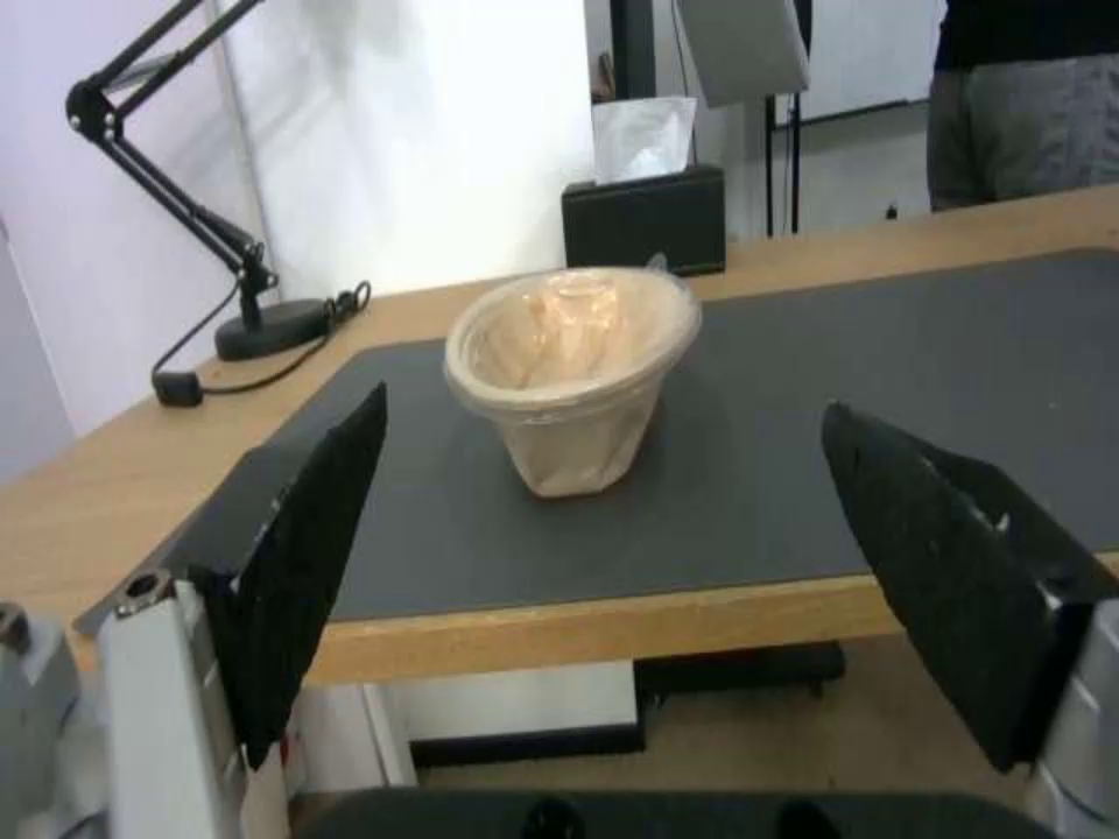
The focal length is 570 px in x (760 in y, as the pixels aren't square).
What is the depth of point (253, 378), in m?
0.611
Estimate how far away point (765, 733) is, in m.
1.246
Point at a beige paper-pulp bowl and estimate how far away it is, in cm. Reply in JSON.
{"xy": [561, 357], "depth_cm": 41.3}
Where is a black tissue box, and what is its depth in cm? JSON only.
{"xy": [627, 223], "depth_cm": 68.7}
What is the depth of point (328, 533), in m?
0.101
